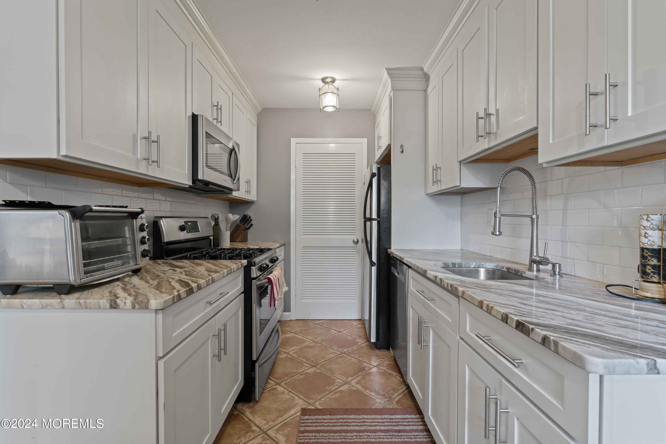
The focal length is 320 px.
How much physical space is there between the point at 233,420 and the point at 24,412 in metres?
1.12

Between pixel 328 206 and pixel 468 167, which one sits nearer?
pixel 468 167

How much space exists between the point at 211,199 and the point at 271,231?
0.84m

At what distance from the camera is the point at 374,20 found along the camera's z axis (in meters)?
2.14

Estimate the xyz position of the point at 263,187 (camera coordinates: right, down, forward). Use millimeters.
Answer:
(-837, -410, 3822)

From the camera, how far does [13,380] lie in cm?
100

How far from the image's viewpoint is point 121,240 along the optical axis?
4.41 feet

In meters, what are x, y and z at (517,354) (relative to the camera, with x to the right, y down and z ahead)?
(0.51, 0.37, 0.89)

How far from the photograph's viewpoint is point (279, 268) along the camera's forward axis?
2.80 meters

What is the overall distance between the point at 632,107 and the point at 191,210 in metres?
2.79

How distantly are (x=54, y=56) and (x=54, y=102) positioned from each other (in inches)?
6.0

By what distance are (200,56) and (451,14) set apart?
170 centimetres

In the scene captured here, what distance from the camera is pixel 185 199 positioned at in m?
2.65

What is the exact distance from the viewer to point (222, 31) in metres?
2.26

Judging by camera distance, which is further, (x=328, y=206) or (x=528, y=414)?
(x=328, y=206)

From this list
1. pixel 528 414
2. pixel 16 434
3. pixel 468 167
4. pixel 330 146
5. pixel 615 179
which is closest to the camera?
pixel 528 414

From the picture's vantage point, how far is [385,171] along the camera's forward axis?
2869mm

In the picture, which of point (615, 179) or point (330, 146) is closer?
point (615, 179)

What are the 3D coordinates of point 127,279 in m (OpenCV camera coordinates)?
(-0.87, 0.24, 1.34)

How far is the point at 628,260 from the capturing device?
3.97 feet

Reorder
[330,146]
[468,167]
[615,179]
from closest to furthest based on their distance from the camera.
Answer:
[615,179] < [468,167] < [330,146]

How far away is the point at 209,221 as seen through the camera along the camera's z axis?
112 inches

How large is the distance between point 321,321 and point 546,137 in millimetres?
3067
